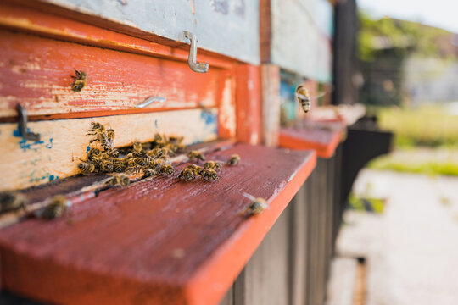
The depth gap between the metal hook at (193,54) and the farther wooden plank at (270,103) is 25.4 cm.
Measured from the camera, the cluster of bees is 42.4 cm away.
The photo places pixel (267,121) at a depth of 68.3 cm.
